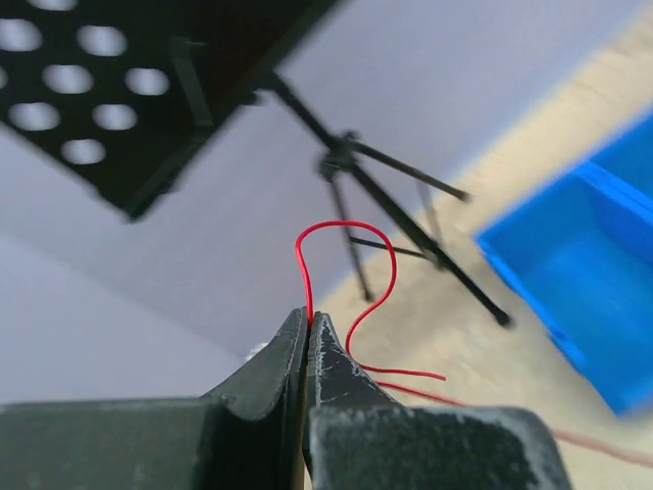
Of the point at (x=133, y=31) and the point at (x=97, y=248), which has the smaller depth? Should be the point at (x=133, y=31).
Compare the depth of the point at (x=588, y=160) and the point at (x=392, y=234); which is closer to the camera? The point at (x=588, y=160) is closer.
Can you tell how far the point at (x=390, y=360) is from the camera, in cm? 63.1 centimetres.
